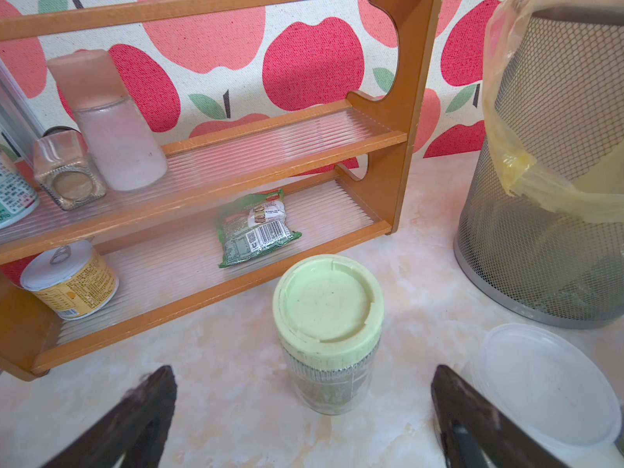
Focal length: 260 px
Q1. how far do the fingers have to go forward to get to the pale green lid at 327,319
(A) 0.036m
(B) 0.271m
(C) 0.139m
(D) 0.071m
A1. (D)

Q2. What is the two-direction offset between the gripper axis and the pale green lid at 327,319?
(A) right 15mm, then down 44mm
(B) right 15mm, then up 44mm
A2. (A)

